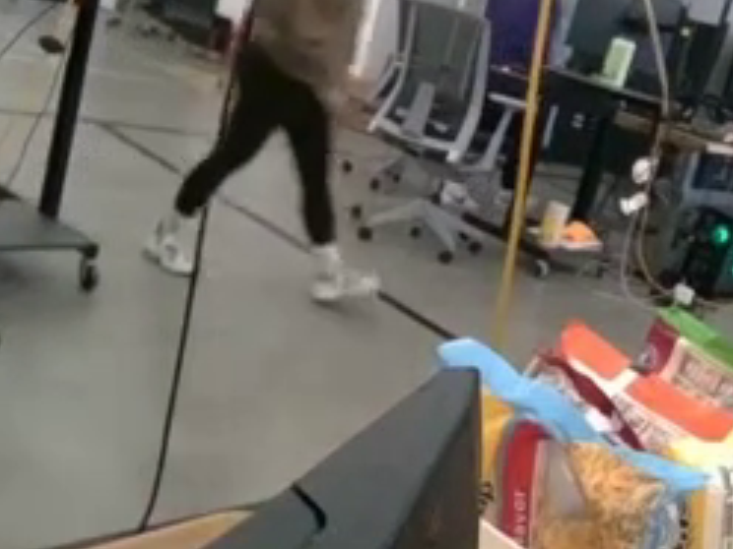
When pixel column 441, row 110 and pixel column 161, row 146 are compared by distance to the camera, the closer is pixel column 441, row 110.
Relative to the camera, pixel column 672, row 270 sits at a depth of 4.66 m.
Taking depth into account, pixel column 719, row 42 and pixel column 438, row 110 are 1.69 m apart.
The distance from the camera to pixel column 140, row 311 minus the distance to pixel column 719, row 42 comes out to -1.70 m.
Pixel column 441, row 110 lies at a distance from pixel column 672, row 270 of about 1.53 m.
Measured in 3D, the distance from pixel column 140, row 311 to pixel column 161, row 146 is 2.10 m.
